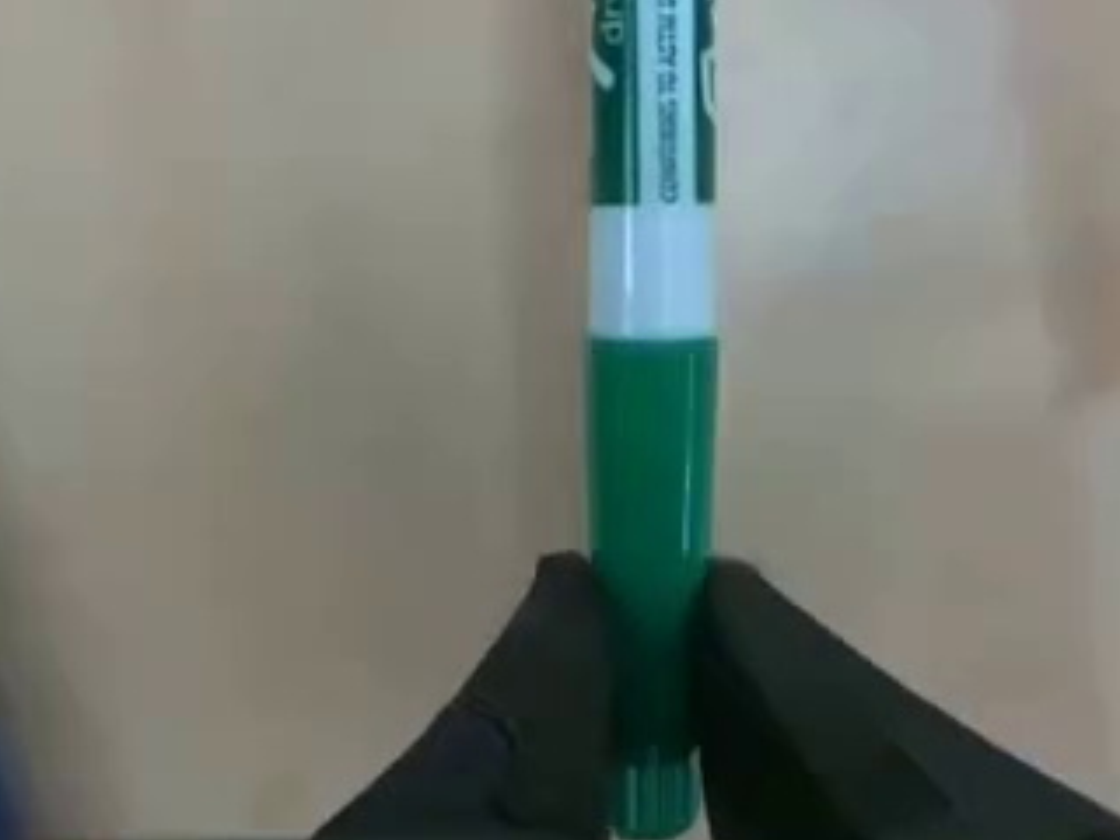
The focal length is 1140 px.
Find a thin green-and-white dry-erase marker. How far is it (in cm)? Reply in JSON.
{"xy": [645, 183], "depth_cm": 9.2}
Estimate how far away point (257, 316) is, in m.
0.120
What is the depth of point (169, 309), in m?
0.120
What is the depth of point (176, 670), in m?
0.123
